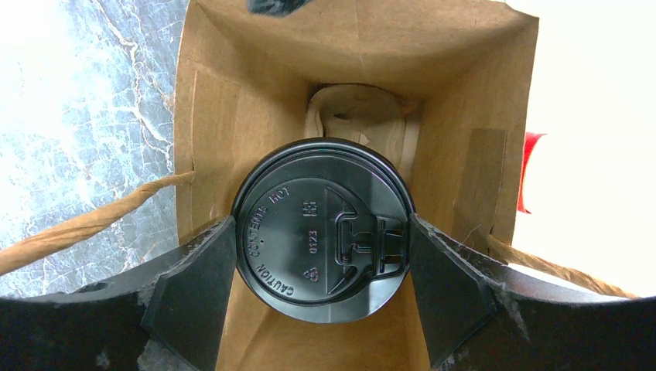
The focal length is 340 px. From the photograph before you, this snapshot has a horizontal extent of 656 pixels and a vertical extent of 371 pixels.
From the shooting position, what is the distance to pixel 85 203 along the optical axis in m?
0.251

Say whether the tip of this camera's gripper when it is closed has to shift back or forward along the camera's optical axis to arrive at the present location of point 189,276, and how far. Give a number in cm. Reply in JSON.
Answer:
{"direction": "back", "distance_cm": 5.7}

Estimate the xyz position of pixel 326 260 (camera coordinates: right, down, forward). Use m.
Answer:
(0.000, 0.032, 0.144)

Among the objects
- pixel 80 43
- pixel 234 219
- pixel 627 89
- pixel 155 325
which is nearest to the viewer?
pixel 155 325

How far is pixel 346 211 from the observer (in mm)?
143

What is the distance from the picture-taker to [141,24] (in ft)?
0.828

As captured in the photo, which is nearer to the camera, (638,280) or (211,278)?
(211,278)

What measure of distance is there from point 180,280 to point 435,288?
7.7 centimetres

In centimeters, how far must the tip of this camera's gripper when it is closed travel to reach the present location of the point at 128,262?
21.4

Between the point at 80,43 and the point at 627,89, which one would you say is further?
the point at 627,89

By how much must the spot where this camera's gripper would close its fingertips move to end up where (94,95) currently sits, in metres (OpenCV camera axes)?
(-0.168, -0.084, 0.093)

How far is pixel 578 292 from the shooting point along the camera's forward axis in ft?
0.225

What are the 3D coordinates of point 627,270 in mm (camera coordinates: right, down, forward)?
(476, 132, 524)

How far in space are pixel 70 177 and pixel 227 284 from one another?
19.5 cm

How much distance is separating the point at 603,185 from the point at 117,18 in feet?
2.226

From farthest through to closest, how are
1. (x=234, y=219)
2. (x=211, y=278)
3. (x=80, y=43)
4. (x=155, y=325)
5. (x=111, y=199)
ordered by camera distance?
(x=111, y=199), (x=80, y=43), (x=234, y=219), (x=211, y=278), (x=155, y=325)

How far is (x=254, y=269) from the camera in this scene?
0.146 meters

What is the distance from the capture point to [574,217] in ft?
1.858

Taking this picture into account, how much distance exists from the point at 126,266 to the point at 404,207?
249 millimetres

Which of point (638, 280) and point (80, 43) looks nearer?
point (80, 43)

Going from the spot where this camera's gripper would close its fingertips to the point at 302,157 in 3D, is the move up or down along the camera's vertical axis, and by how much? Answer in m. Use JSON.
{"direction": "up", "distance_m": 0.029}

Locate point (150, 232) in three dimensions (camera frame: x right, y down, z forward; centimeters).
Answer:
(-15.1, 3.9, 28.5)

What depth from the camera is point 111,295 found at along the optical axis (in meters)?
0.065

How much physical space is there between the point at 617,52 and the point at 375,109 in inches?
18.30

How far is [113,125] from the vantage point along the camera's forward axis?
0.831 feet

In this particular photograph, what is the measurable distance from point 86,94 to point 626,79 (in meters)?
0.687

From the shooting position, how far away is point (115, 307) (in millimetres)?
61
